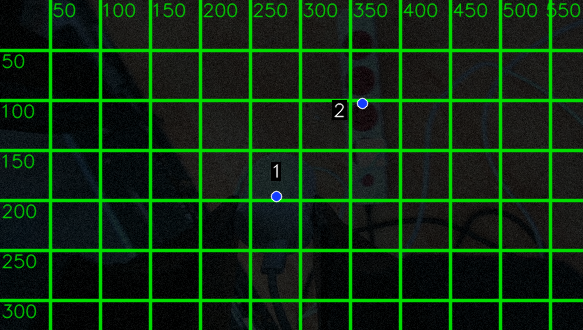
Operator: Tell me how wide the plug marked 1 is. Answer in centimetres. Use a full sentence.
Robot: The span of the plug marked 1 from edge to edge is 3.0 cm.
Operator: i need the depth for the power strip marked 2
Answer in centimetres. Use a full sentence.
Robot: The depth of the power strip marked 2 is 37.0 cm.
